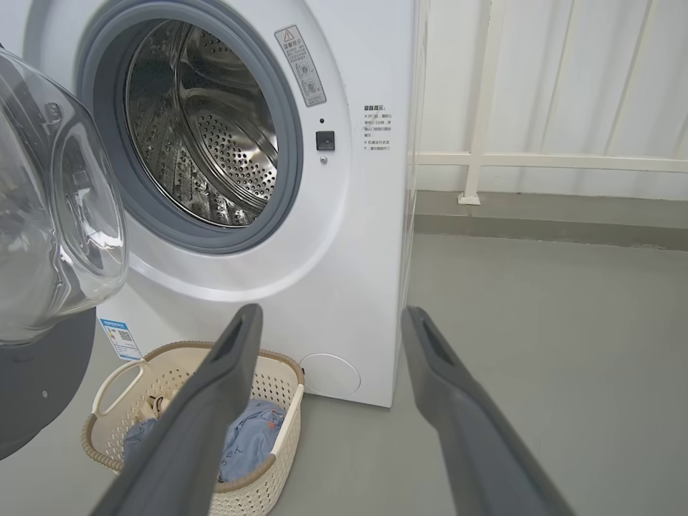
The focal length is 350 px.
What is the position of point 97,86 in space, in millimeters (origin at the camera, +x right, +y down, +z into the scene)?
(-318, -222, 427)

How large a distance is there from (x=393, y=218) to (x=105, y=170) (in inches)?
12.58

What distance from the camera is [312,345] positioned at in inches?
21.92

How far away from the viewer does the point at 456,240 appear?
1.166 metres

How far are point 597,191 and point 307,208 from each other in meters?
1.116

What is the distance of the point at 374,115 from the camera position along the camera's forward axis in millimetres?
364

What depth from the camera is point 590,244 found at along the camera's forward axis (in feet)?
3.633

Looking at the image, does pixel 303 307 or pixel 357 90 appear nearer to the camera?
pixel 357 90

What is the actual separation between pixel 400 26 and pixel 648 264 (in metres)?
1.066

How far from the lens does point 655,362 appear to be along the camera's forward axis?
0.689 metres

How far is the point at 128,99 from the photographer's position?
1.581ft

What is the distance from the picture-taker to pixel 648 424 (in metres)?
0.577

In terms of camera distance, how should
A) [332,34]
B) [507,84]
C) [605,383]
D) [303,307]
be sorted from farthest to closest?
[507,84] > [605,383] > [303,307] > [332,34]

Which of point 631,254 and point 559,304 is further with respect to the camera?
point 631,254

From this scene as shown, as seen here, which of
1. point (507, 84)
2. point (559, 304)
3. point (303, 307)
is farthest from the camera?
point (507, 84)

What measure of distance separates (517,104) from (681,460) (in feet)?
2.999

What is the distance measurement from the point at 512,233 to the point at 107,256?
3.642 feet

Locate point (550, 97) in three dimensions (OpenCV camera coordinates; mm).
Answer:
(582, -454, 1024)

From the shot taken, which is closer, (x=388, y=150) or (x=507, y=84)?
(x=388, y=150)

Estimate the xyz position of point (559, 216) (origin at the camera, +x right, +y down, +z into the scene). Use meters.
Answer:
(0.641, -0.123, 1.097)

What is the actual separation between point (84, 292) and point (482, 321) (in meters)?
0.758

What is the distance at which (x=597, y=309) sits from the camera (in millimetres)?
839

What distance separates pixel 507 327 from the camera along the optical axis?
797mm
